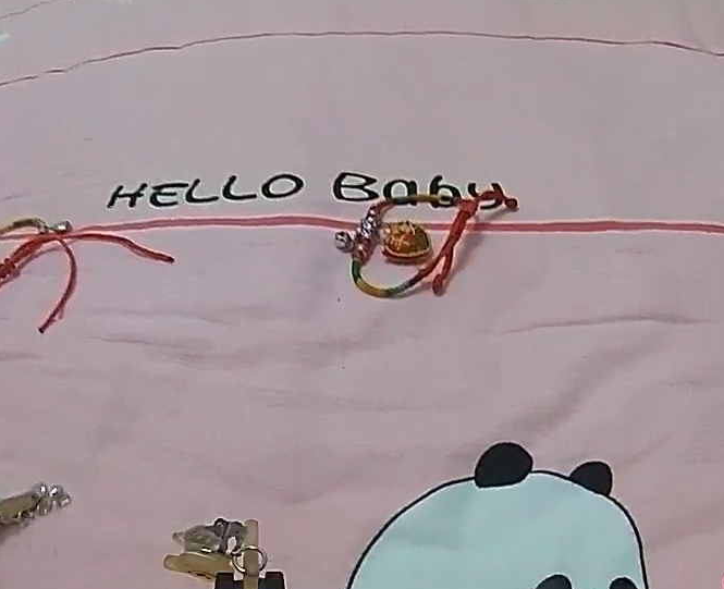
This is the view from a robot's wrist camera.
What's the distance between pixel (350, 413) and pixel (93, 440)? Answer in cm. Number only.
9.1

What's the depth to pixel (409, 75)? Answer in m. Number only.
0.425

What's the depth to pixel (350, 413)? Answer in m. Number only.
0.227

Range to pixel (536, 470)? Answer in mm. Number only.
207

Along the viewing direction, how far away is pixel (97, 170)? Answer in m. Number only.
0.362

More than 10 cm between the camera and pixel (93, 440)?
yes

